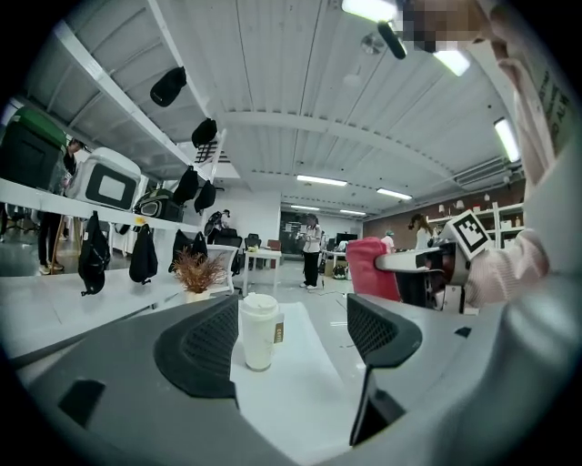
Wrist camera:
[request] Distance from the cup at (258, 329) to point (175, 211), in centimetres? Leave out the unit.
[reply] 111.9
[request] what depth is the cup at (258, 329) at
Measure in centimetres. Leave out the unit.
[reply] 25.6
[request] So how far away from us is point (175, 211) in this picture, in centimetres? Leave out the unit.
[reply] 88.3
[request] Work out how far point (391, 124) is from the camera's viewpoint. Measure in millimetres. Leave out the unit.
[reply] 1558
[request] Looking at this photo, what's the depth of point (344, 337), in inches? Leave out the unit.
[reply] 50.1
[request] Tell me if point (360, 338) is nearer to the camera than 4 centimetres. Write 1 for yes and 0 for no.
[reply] 0
